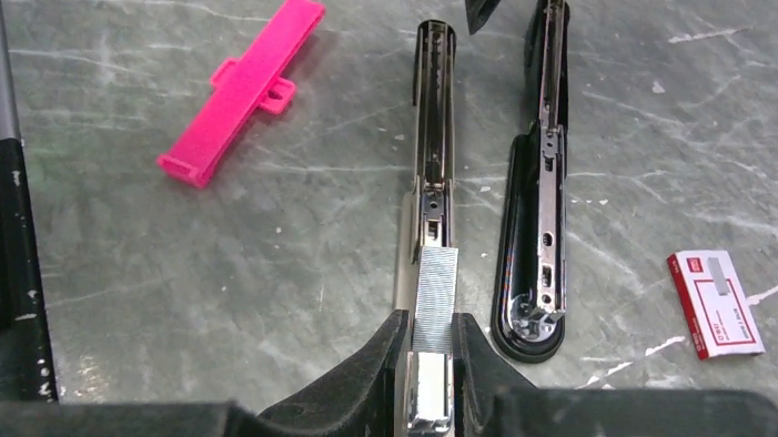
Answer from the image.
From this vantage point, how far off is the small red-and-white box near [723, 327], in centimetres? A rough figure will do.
29
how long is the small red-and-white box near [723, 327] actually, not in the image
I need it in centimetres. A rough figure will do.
7
